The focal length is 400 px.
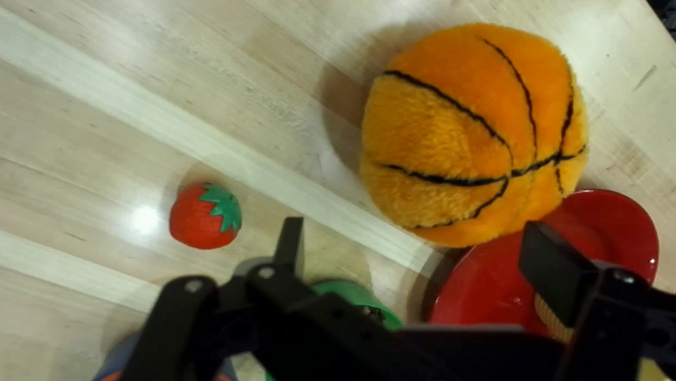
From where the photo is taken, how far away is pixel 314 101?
0.278m

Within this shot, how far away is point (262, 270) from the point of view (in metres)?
0.113

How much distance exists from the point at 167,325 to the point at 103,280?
24.6 centimetres

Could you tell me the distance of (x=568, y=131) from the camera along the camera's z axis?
0.214 m

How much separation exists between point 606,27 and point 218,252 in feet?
1.143

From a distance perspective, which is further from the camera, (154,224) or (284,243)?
(154,224)

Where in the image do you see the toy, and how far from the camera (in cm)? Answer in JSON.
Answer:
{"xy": [476, 135], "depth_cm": 19.9}

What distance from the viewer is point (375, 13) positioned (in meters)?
0.264

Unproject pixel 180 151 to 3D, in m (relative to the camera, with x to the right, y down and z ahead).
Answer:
(-0.106, -0.027, 0.270)

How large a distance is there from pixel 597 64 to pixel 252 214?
0.985ft

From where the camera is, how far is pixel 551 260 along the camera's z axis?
0.137m

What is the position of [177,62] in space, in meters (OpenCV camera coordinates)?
(-0.099, -0.079, 0.247)

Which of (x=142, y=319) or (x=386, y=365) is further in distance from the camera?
(x=142, y=319)

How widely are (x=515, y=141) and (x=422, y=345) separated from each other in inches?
5.80

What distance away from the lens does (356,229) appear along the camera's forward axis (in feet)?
1.081

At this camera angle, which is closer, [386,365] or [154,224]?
[386,365]

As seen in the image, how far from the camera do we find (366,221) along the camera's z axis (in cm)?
32.8

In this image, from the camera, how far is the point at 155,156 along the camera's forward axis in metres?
0.267
